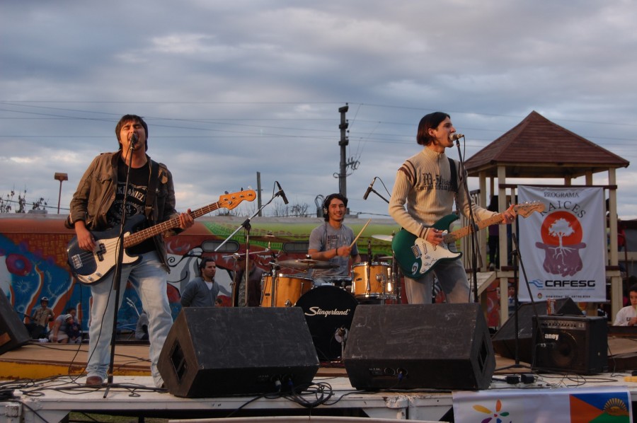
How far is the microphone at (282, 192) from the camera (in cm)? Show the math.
Opposite edges: (275, 182), (287, 204)
Actual size parallel to the image plane ≈ 32.1 cm
Apparent size = √((287 − 275)² + (204 − 182)²) = 25 px
Focal length ≈ 720 px
Depth = focal length × actual size ÷ apparent size = 720 × 32.1 ÷ 25 = 924.5 cm
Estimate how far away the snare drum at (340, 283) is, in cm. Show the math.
Opposite edges: (327, 278), (351, 287)
Actual size parallel to the image plane ≈ 30.2 cm
Apparent size = √((351 − 327)² + (287 − 278)²) = 26 px
Depth = focal length × actual size ÷ apparent size = 720 × 30.2 ÷ 26 = 836.3 cm
